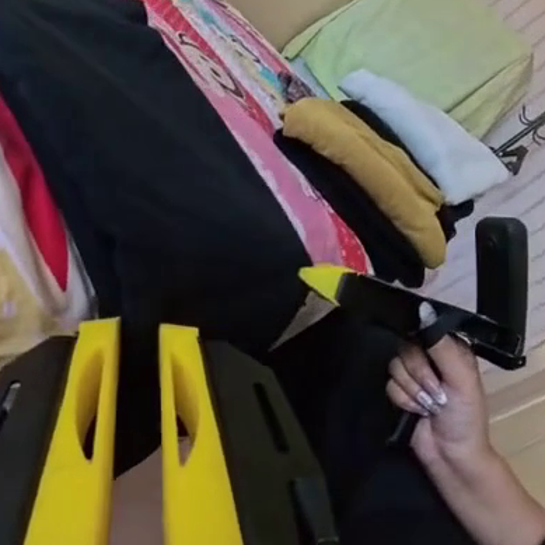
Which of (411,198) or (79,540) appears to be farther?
(411,198)

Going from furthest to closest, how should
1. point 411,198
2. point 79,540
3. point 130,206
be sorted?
1. point 411,198
2. point 130,206
3. point 79,540

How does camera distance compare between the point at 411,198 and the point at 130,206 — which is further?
the point at 411,198

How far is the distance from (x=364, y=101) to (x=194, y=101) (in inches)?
27.68

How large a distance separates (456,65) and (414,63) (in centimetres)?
24.5

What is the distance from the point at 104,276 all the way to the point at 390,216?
562 mm

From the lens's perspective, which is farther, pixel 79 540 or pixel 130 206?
pixel 130 206

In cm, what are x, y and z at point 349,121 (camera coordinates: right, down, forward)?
(15.4, -28.0, 73.4)

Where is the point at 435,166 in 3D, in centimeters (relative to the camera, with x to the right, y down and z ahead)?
(38.3, -24.6, 89.9)

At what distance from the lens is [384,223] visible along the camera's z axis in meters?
0.672

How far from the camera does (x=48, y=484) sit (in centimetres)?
5.9

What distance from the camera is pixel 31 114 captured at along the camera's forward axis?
20.1 cm

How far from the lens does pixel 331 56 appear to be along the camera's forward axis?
91.85 inches

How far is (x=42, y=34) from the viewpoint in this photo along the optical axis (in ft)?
0.736

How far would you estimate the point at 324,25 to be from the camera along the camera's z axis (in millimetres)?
2323

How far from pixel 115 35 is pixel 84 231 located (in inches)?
9.06

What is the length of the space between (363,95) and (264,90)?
247 millimetres

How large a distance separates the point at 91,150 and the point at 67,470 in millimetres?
205

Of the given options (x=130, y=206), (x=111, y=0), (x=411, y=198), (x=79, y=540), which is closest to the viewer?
(x=79, y=540)

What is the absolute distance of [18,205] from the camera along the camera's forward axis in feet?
0.605

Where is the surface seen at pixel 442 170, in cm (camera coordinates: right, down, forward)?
(39.9, -23.8, 89.8)

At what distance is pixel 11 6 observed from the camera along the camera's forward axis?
0.222 meters

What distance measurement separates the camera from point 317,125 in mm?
640
